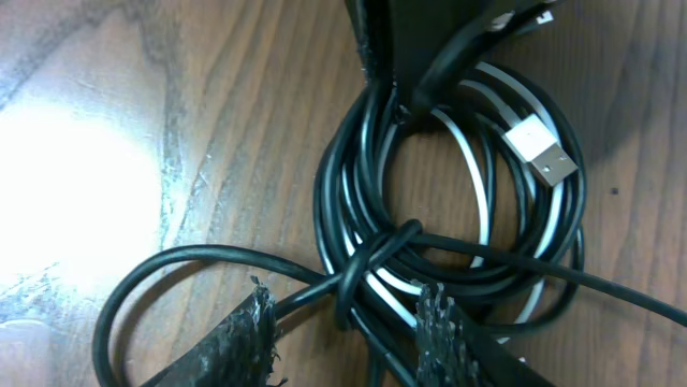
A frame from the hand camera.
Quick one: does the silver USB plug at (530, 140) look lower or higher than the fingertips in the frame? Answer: In the frame, the silver USB plug at (530, 140) appears higher than the fingertips.
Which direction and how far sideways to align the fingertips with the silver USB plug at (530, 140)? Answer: 2.7 inches right, roughly.
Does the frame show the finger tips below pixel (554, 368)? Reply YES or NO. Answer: NO.
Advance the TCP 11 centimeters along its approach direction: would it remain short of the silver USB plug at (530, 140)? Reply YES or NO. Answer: NO
